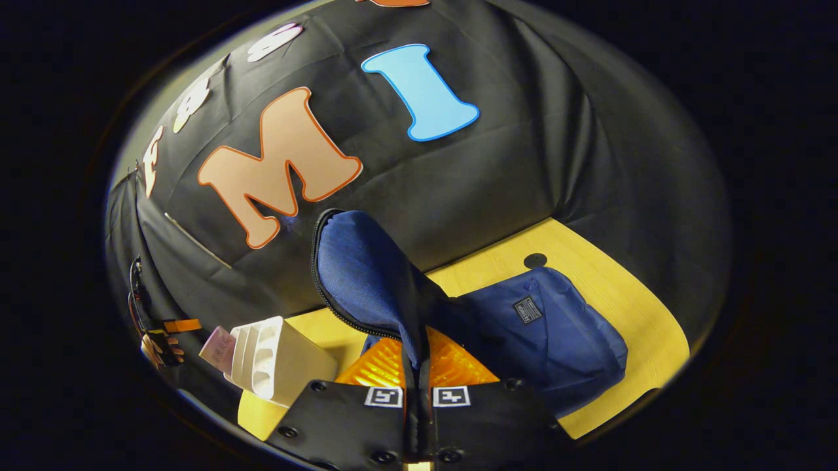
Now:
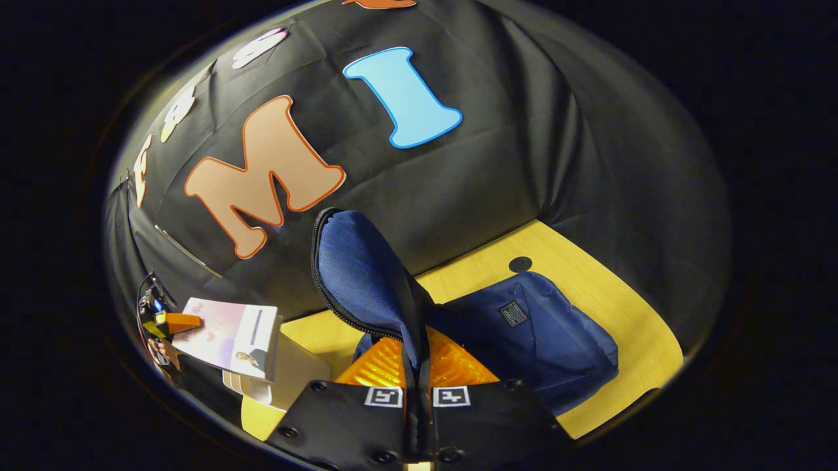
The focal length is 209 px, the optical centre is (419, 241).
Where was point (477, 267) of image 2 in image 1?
[492, 263]
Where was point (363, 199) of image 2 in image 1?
[379, 191]
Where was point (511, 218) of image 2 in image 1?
[526, 215]
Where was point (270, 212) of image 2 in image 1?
[284, 201]
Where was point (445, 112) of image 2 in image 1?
[462, 108]
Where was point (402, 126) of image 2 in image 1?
[420, 120]
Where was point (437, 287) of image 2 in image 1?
[451, 281]
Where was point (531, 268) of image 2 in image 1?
[547, 264]
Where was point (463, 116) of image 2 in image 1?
[480, 112]
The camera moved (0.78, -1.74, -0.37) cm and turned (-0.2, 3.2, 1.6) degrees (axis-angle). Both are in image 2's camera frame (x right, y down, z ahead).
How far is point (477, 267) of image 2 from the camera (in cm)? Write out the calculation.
Same point in image 1: (492, 263)
Lens distortion: small
With the camera's turn undone = (492, 263) rotated by (0.2, -3.2, -1.6) degrees = (480, 260)
Shift in y = 260 − 267 = -7 px, too small to triangulate
Depth by eye ≈ 47.9 cm
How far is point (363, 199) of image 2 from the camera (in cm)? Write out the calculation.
Same point in image 1: (379, 191)
Lens distortion: small
With the camera's turn undone = (379, 191) rotated by (0.2, -3.2, -1.6) degrees = (365, 191)
Shift in y = 191 − 199 = -8 px, too small to triangulate
Depth by eye ≈ 40.7 cm
